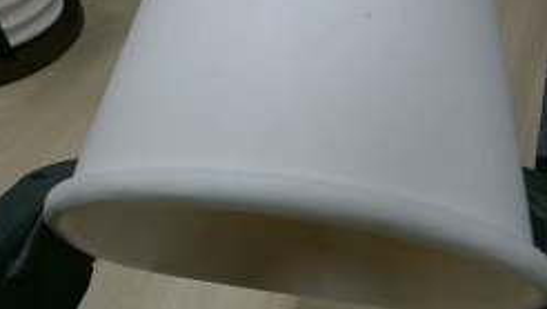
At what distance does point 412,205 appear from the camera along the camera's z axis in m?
0.06

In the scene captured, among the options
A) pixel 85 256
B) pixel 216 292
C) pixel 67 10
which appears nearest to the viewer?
pixel 85 256

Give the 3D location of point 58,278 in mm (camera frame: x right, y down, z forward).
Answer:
(-37, 21, 80)

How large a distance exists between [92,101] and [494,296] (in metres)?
0.22

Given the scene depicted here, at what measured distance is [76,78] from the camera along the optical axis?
260mm

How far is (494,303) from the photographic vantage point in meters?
0.08

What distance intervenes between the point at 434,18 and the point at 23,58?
248 millimetres

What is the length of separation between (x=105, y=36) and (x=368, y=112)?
0.26 m

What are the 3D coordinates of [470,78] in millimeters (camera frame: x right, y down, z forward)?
(27, -11, 69)

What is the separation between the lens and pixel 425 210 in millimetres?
55

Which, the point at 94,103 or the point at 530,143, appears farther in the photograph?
the point at 94,103

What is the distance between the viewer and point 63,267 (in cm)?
8.2

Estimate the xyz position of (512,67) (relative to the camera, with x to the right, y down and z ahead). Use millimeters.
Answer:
(124, -45, 260)

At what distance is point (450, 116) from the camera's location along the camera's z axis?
0.06 meters

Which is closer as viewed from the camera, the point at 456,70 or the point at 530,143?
the point at 456,70

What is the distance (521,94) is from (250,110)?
22.6 cm

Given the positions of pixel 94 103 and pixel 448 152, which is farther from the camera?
pixel 94 103

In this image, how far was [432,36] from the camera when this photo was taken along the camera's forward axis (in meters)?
0.07

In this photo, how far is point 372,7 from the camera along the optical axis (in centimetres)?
6.6

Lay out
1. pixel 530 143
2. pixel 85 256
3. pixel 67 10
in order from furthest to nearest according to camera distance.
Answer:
pixel 67 10, pixel 530 143, pixel 85 256

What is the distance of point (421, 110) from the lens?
6.2cm
